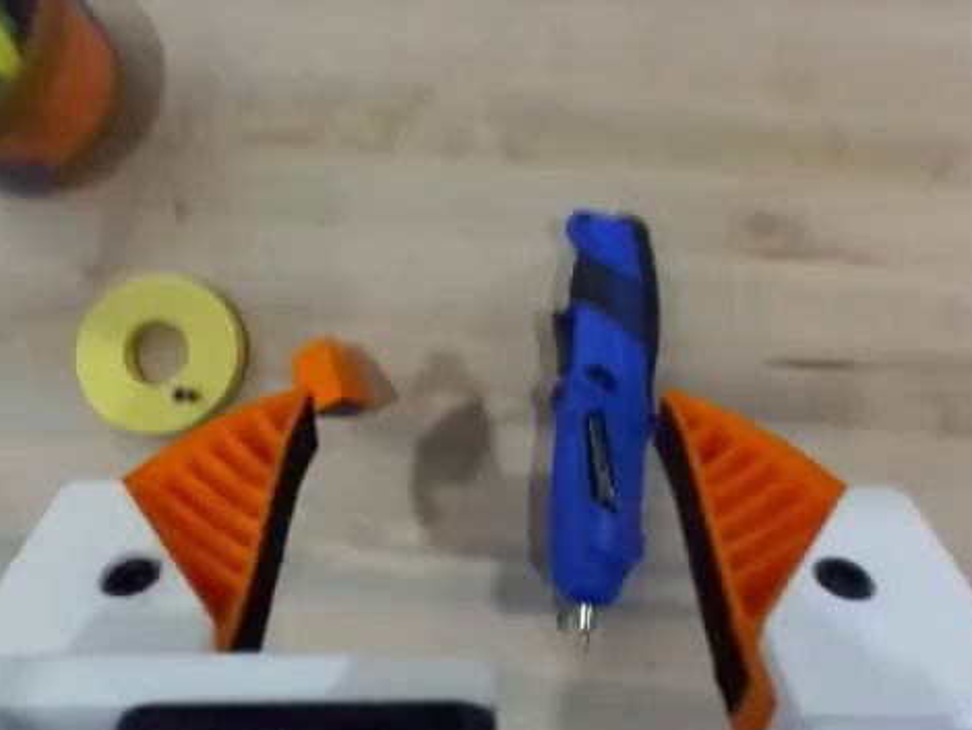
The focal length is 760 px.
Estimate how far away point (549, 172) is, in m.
0.43
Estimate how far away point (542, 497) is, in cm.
41.3
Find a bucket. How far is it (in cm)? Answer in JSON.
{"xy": [17, 141], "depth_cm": 37.5}
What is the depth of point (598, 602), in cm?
37.4
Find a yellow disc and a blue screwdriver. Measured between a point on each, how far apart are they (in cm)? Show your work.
Yellow disc: pixel (137, 404), depth ≈ 40.9 cm
Blue screwdriver: pixel (606, 323), depth ≈ 38.3 cm
Difference in the image plane ≈ 25.3 cm
Depth difference = 40.9 - 38.3 = 2.6 cm
Straight-line distance = √(difference in the image plane² + depth difference²) = √(25.3² + 2.6²) = 25.4 cm
